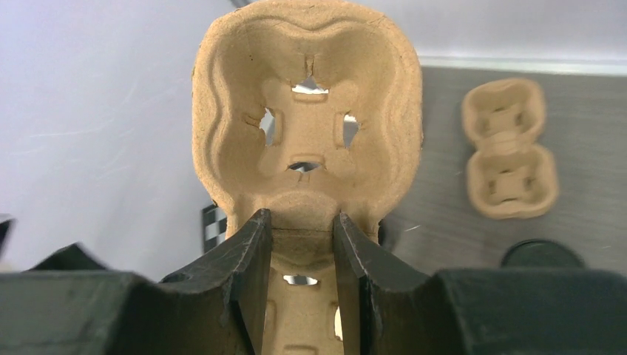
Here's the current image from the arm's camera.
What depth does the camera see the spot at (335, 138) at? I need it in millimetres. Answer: About 177 mm from the camera.
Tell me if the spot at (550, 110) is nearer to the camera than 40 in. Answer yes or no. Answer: yes
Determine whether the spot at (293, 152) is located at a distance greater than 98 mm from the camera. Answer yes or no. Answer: yes
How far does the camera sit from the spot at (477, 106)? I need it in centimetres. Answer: 52 cm.
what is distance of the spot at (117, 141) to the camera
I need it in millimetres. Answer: The camera is 618 mm from the spot at (117, 141).
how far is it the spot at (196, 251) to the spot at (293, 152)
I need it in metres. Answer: Close to 0.72 m.
